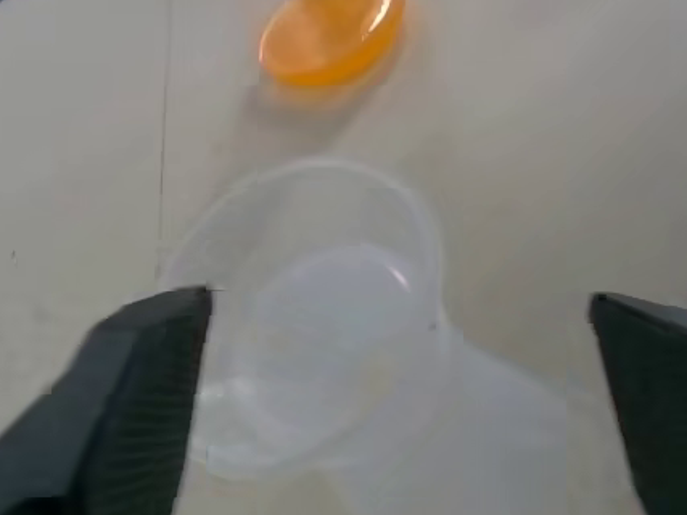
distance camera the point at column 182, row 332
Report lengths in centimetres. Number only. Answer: 8.4
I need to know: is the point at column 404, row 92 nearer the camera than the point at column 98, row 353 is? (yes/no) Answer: no
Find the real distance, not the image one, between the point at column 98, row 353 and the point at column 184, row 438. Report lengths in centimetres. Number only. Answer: 2.4
